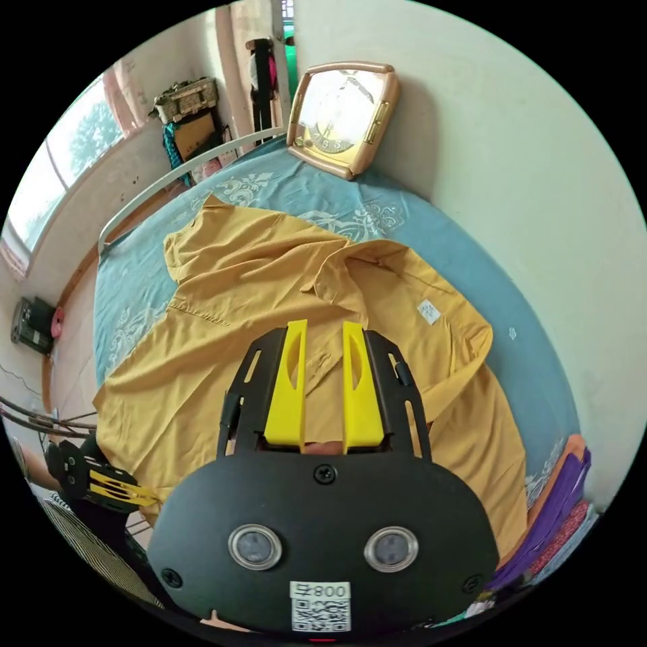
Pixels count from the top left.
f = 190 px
Prompt: How far is the spot at [397, 472] from me, looking through this camera, in millimetres? A rough figure will do. Don't use digits.
Response: Forty-four millimetres

Prompt: Camera-to-spot at [381, 186] range, in millimetres? A rough figure will do. Don't use digits.
Response: Four hundred forty-six millimetres

Prompt: Checking: how far is the spot at [288, 408] from my camera right now, in millimetres? A rough figure will do. Don't use digits.
Response: Sixty-eight millimetres

Prompt: How far does the spot at [357, 202] lie from the point of view of this shot, in millimetres? A rough figure will do. Don't use digits.
Response: Four hundred seventeen millimetres

Prompt: How much more distant than the spot at [232, 252] is the spot at [227, 182], in millimetres? A rough figure will do. Don't use digits.
Response: One hundred thirty-three millimetres

Prompt: Estimate depth: the spot at [214, 217]. Measure in millimetres. A rough figure will do. Don't use digits.
Response: Three hundred eighty-eight millimetres

Prompt: What's the as-the-crow-flies distance from the spot at [227, 182] to the spot at [232, 252], in millimetres? A rough figure will do. Don't use digits.
Response: Three hundred eighty-eight millimetres

